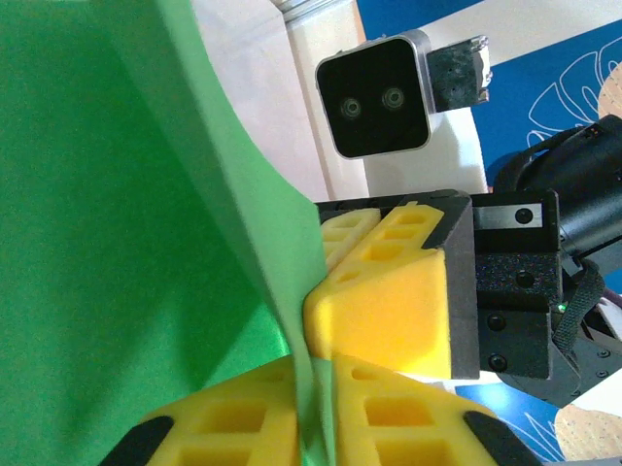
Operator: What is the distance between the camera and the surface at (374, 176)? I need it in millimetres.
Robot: 172mm
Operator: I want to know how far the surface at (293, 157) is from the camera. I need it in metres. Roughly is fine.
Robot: 0.59m
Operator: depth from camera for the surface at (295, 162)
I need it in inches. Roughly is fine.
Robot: 23in
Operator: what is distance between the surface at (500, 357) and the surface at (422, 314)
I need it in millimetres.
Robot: 69mm
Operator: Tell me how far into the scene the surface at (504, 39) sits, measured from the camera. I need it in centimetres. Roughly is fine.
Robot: 63cm
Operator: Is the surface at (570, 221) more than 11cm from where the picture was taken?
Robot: yes
